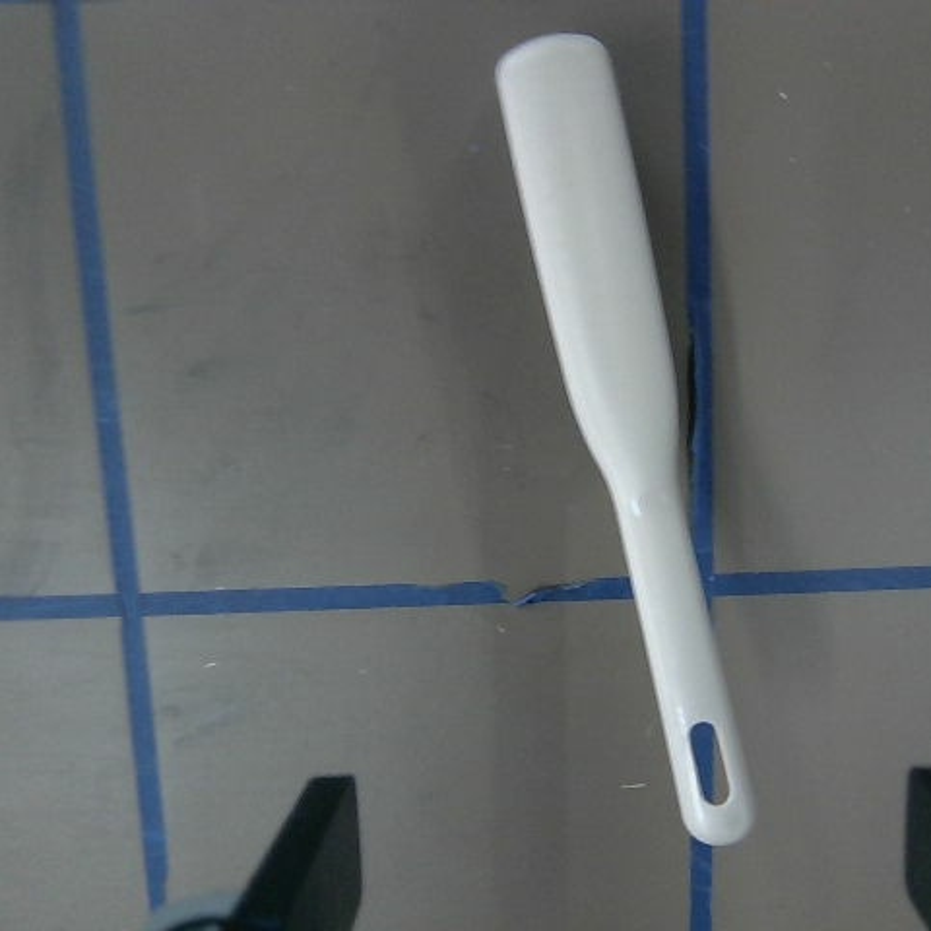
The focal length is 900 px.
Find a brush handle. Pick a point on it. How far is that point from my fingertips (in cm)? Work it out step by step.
Where the fingertips would meet: pixel (628, 796), depth: about 16.0 cm
Brush handle: pixel (553, 82), depth: about 29.4 cm
Ahead = object depth - fingertip depth = 29.4 - 16.0 = 13.4 cm
Right of the fingertips: about -1.6 cm
Down from the fingertips: about -18.4 cm
Distance = sqrt(ahead^2 + right^2 + down^2) = sqrt(13.4^2 + (-1.6)^2 + (-18.4)^2) = 22.8 cm
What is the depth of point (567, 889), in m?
0.399
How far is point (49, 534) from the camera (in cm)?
36.4
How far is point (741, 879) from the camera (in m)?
0.402
